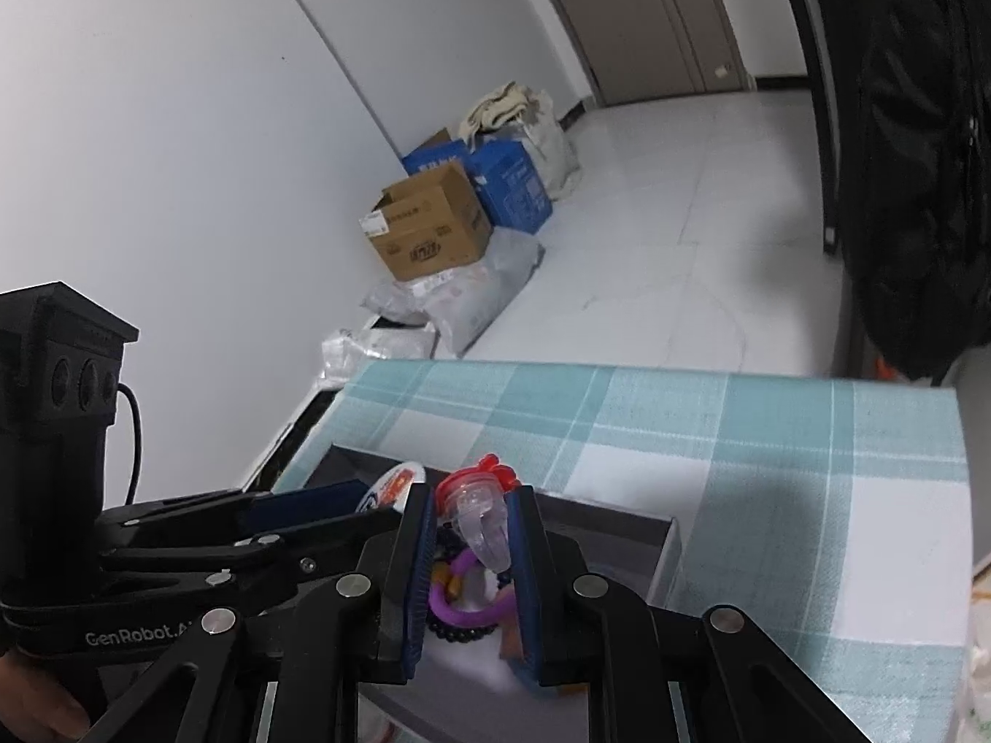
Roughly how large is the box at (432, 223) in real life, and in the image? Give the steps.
Physical size ≈ 28.8 cm
Edge pixels: (376, 251), (478, 201)
Size in pixels = √((478 − 376)² + (251 − 201)²) = 114 px
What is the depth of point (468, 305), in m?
1.03
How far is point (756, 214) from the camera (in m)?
0.93
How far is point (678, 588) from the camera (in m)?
0.16
